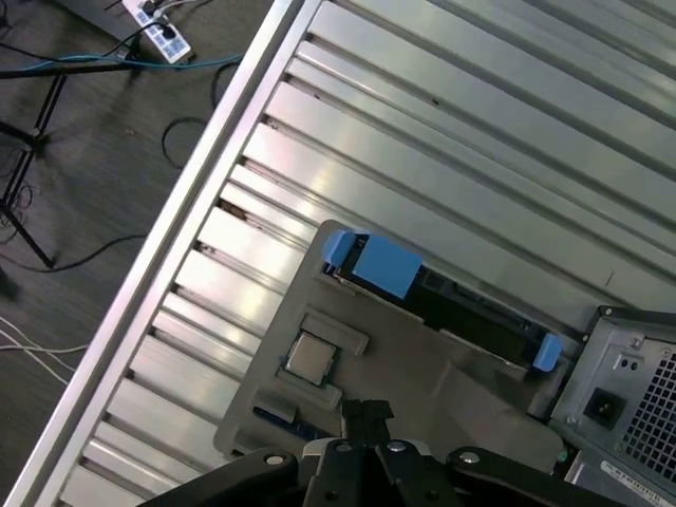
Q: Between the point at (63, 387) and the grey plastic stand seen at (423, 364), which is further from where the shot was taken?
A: When the grey plastic stand seen at (423, 364) and the point at (63, 387) are compared by camera distance, the farther is the point at (63, 387).
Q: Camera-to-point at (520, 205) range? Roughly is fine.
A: From the lens, the point at (520, 205) is about 14 in away.
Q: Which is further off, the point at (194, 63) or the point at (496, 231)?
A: In terms of distance to the camera, between the point at (194, 63) and the point at (496, 231) the larger belongs to the point at (194, 63).
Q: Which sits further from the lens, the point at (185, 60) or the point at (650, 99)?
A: Of the point at (650, 99) and the point at (185, 60), the one farther from the camera is the point at (185, 60).
